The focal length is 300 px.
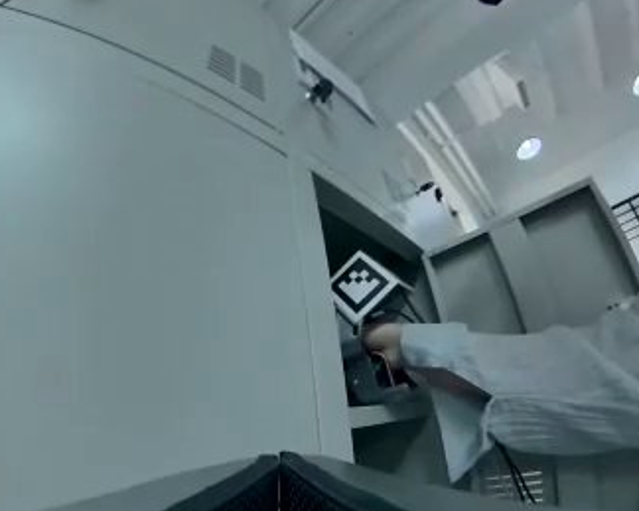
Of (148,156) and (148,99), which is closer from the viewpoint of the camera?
(148,156)

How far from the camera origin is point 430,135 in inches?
189.49

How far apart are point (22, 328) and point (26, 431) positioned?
0.036 m

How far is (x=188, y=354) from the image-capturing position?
116mm

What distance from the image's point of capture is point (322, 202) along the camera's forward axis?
318mm

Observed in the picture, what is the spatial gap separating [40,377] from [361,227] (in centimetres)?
34.1

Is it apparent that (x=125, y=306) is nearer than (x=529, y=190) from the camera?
Yes

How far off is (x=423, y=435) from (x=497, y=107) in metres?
5.803

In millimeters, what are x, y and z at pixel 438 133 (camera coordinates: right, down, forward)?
(1963, -2014, 4808)

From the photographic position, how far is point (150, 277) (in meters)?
0.120

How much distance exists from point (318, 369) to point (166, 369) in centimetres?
9.5

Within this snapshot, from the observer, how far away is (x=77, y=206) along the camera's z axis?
0.352 ft

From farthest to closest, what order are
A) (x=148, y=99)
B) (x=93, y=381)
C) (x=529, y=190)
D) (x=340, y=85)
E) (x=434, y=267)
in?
1. (x=529, y=190)
2. (x=340, y=85)
3. (x=434, y=267)
4. (x=148, y=99)
5. (x=93, y=381)

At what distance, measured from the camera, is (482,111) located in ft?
15.346

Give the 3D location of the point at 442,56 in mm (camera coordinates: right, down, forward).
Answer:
(659, -1040, 1439)

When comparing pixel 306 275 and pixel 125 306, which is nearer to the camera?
pixel 125 306

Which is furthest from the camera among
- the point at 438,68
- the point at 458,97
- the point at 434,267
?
the point at 458,97

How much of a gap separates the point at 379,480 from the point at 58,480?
4.14 inches

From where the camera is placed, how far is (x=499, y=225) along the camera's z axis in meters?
0.392

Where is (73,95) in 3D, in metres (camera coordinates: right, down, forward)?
(-0.133, -0.099, 0.129)

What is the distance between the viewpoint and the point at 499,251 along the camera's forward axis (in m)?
0.383

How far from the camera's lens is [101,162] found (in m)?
0.126

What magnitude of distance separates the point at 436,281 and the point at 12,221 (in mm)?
456
